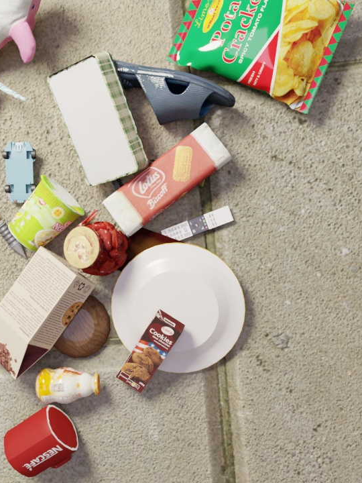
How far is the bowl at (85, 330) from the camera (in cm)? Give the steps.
Edge pixels: (102, 303), (65, 355)
Real size ≈ 11.2 cm
Size in pixels = √((102 - 65)² + (355 - 303)²) = 64 px
Focal length ≈ 620 px
Depth = focal length · real size / size in pixels = 620 · 11.2 / 64 = 108.5 cm
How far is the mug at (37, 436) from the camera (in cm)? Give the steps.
Edge pixels: (10, 464), (73, 423)
Real size ≈ 13.0 cm
Size in pixels = √((73 - 10)² + (464 - 423)²) = 75 px
Depth = focal length · real size / size in pixels = 620 · 13.0 / 75 = 107.5 cm
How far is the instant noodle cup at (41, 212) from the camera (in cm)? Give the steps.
Edge pixels: (66, 190), (17, 240)
Real size ≈ 12.1 cm
Size in pixels = √((66 - 17)² + (240 - 190)²) = 70 px
Depth = focal length · real size / size in pixels = 620 · 12.1 / 70 = 107.2 cm
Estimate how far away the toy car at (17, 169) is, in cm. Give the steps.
Edge pixels: (19, 141), (19, 203)
Real size ≈ 11.1 cm
Size in pixels = 203 - 141 = 62 px
Depth = focal length · real size / size in pixels = 620 · 11.1 / 62 = 111.0 cm
